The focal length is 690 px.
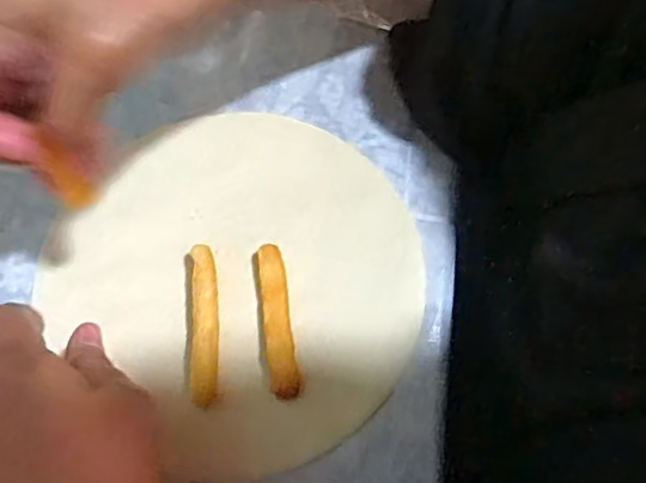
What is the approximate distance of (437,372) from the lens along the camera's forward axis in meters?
0.33

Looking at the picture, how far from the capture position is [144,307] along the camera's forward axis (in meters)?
0.34

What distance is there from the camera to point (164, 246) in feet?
1.15

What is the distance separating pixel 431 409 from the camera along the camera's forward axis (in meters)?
0.32

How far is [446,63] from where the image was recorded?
0.37 meters

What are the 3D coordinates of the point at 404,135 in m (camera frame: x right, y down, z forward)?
(0.044, -0.057, 0.372)

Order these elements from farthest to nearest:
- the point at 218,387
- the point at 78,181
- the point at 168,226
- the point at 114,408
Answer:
the point at 168,226 → the point at 218,387 → the point at 78,181 → the point at 114,408

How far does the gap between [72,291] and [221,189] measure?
0.296 ft

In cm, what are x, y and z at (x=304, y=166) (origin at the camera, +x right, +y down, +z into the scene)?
(-1.0, -4.0, 36.6)

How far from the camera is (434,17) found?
36.4 centimetres

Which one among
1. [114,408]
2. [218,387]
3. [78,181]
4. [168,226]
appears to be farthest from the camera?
[168,226]

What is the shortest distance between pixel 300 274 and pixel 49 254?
12.9 cm

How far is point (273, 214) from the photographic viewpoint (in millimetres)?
355

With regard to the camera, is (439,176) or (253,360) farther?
(439,176)

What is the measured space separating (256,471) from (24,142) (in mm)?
169

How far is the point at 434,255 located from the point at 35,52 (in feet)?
0.67

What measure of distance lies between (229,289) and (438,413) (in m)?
0.12

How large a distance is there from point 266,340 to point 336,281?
0.05 metres

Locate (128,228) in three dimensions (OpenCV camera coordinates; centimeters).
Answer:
(-10.0, -0.6, 35.4)

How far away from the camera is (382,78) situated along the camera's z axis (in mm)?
378

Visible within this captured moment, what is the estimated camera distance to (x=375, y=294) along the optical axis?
0.34 metres

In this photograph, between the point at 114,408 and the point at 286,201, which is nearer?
the point at 114,408

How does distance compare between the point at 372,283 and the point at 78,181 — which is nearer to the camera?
the point at 78,181
